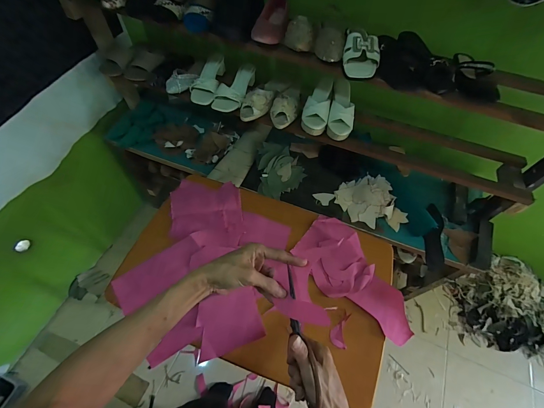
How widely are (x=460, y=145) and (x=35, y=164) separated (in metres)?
1.52

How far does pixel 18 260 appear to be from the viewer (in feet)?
3.45

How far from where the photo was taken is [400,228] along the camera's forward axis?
3.319ft

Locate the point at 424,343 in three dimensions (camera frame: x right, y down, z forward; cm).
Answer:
(75.9, 69.4, 134.7)

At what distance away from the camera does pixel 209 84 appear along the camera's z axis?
917 millimetres

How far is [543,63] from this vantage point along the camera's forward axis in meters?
0.90

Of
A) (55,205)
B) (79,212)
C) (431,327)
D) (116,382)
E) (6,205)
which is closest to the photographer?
(116,382)

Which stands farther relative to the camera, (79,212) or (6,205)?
(79,212)

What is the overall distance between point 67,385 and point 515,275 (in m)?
1.93

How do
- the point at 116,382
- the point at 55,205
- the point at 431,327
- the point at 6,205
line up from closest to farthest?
the point at 116,382 → the point at 6,205 → the point at 55,205 → the point at 431,327

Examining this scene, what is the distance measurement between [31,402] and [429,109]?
4.131 feet

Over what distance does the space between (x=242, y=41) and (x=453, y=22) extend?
0.63 m

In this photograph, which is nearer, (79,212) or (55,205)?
(55,205)

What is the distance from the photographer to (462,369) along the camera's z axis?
130.4 centimetres

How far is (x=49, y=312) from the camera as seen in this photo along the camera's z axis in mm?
1304

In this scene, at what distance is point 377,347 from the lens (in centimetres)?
69.6

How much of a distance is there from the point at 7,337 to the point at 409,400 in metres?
1.78

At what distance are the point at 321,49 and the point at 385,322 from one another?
0.73 m

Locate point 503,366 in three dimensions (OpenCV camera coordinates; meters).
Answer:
(1.114, 0.784, 1.303)

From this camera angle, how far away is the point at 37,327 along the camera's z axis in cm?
127.4

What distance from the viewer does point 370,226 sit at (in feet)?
3.29

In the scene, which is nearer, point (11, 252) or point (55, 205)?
point (11, 252)

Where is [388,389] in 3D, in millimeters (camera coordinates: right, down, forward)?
(540, 856, 1252)
